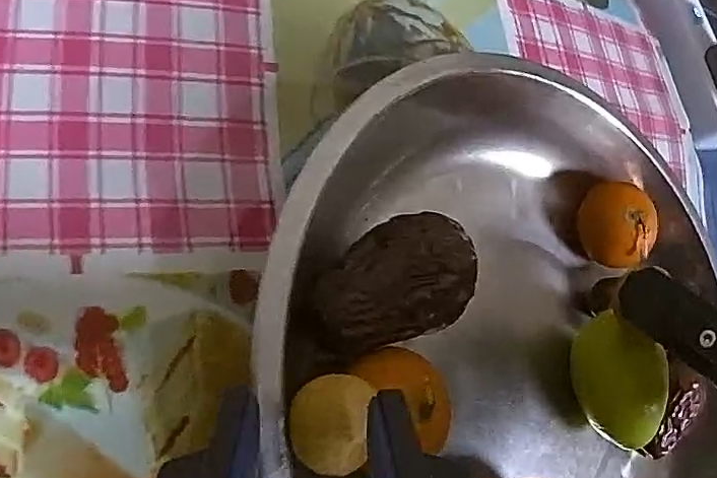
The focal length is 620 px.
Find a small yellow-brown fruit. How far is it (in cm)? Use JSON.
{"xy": [329, 423], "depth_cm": 14.1}
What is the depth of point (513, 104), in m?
0.222
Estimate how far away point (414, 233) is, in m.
0.179
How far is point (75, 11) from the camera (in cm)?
17.6
